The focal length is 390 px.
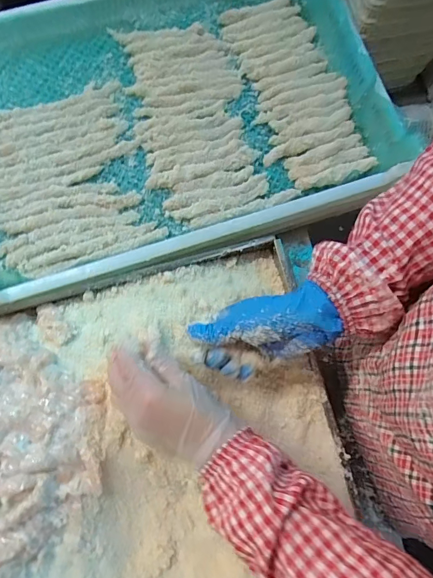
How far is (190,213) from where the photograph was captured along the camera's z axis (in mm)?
509

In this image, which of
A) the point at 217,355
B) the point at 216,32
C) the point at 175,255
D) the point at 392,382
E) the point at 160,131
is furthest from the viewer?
the point at 216,32

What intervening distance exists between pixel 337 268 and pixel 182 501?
306 millimetres

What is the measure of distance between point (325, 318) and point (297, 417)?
158 mm

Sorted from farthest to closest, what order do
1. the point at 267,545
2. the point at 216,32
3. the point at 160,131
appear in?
the point at 216,32, the point at 160,131, the point at 267,545

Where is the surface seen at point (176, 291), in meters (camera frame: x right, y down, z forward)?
(-0.050, 0.002, 0.484)

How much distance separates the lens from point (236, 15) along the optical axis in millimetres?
623

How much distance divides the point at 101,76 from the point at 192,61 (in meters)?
0.136

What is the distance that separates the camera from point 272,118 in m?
0.565

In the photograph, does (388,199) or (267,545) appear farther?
(388,199)

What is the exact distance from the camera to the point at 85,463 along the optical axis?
39.8cm

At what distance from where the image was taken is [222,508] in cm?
33.5

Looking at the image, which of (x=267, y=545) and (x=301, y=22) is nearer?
(x=267, y=545)

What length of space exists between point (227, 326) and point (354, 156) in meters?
0.340

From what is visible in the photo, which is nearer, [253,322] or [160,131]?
[253,322]

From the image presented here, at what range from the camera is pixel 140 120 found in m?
0.546

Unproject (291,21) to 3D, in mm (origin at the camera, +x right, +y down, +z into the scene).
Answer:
(121, -433, 642)

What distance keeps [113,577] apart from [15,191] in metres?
0.467

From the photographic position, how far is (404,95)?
1767 mm

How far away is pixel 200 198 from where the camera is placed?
0.516m

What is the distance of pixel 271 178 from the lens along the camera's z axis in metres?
0.547

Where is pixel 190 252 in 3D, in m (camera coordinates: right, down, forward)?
(-0.033, -0.045, 0.488)

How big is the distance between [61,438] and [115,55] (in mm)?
537
